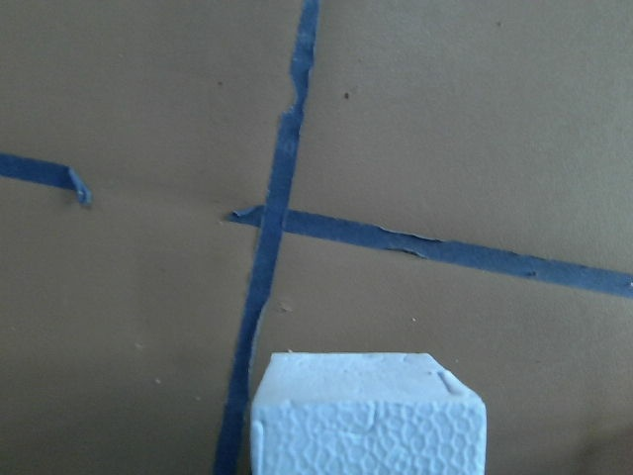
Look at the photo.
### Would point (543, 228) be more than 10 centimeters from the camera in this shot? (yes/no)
yes

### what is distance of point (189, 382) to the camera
The camera is 19.4 centimeters from point (189, 382).

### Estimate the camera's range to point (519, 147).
Its depth is about 19.7 centimeters.

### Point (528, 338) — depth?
19.4 centimeters or so.

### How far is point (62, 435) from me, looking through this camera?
19.3 centimeters, roughly.

